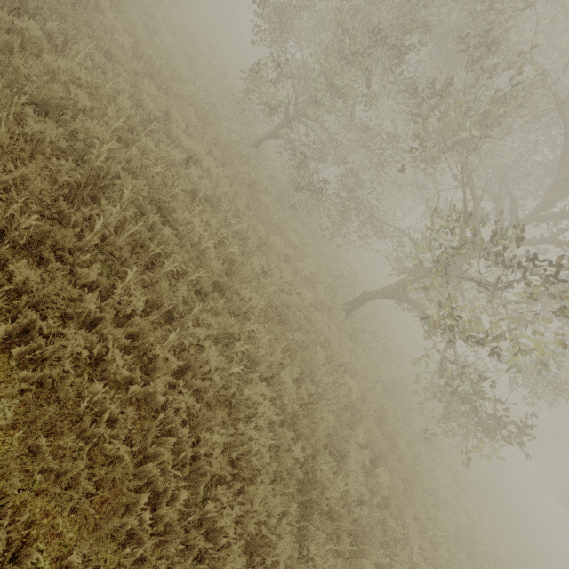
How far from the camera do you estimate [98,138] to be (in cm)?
527

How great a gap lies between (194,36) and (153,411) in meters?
18.4

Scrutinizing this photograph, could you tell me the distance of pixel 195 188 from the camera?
7.36 meters

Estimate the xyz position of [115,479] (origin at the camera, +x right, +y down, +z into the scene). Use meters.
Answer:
(-1.91, 2.21, 3.21)

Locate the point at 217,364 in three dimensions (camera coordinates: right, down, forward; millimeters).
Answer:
(-1098, 1316, 4652)

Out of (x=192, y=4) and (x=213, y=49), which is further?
(x=192, y=4)

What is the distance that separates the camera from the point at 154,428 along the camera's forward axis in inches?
138

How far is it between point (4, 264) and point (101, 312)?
46.1 inches

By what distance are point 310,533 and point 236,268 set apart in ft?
17.6

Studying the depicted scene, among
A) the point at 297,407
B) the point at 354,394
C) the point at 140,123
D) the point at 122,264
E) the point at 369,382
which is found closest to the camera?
the point at 122,264

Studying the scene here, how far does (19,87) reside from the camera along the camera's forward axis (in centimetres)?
453

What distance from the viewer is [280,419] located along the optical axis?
584 centimetres

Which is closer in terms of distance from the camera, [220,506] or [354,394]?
[220,506]

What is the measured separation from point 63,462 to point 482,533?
47.4 feet

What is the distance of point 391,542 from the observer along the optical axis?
252 inches

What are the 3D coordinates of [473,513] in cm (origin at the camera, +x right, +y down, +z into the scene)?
(709, 859, 1068)

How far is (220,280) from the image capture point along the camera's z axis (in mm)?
6039

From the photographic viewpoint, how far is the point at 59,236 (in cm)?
374

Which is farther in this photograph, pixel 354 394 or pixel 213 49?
pixel 213 49

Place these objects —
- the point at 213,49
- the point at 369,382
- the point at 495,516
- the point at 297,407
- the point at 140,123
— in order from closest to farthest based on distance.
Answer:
the point at 297,407
the point at 140,123
the point at 369,382
the point at 495,516
the point at 213,49

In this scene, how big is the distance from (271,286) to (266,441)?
3.38 metres

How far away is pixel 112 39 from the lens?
26.5 ft
